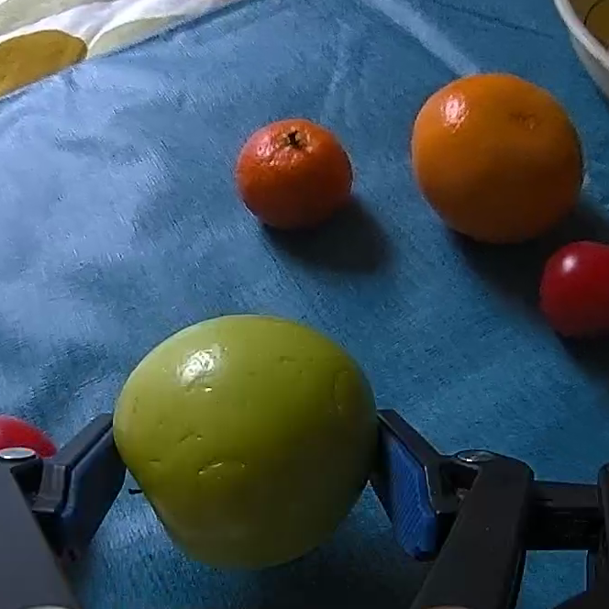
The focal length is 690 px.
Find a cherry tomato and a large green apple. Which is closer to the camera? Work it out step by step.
Cherry tomato: at (592, 288), depth ≈ 17.9 cm
Large green apple: at (247, 425), depth ≈ 11.9 cm
Depths: 11.9 < 17.9
Answer: large green apple
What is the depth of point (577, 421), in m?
0.18
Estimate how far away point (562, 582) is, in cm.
14.7
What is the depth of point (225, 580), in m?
0.17
